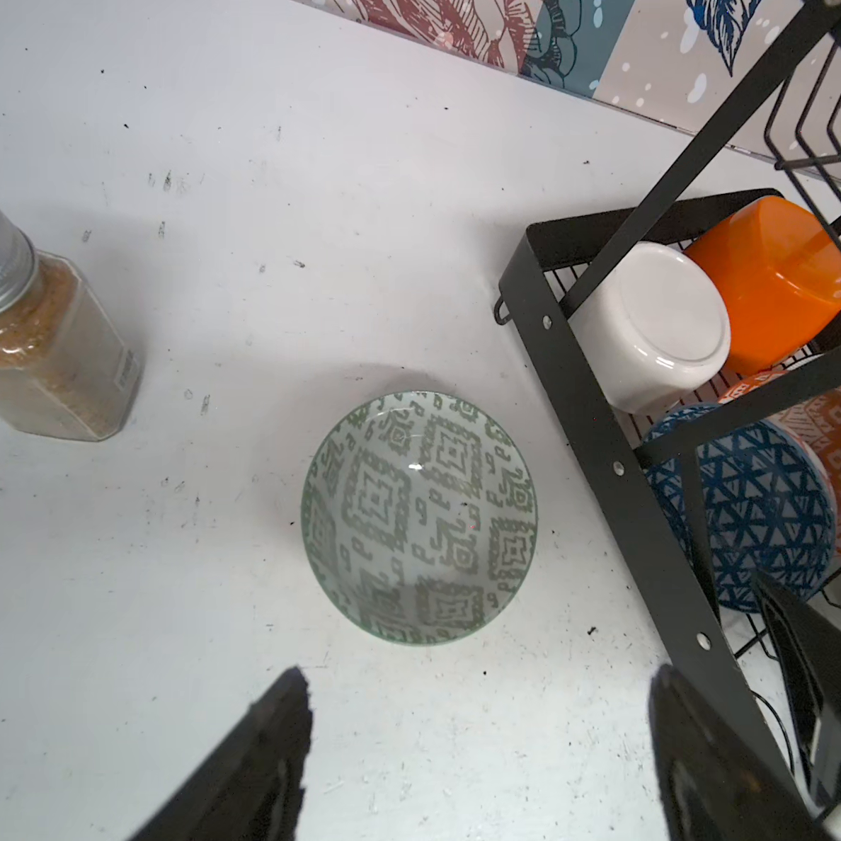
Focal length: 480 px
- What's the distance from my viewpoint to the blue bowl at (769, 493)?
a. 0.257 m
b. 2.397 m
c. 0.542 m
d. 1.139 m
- a.
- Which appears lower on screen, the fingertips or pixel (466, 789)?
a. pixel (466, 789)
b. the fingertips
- a.
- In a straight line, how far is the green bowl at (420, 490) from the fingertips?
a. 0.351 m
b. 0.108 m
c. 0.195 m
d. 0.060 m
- c.
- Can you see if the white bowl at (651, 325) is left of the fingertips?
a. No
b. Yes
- a.
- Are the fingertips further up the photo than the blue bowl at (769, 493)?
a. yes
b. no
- b.
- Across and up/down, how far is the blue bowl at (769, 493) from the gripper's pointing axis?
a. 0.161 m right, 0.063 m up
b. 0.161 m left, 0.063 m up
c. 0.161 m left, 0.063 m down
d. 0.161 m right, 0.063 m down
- d.
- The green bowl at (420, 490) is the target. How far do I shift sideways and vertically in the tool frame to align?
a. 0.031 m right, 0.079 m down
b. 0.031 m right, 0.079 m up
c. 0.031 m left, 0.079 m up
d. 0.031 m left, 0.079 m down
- d.
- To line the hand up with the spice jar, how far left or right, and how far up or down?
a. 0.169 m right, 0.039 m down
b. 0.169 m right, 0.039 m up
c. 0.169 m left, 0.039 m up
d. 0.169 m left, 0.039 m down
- c.
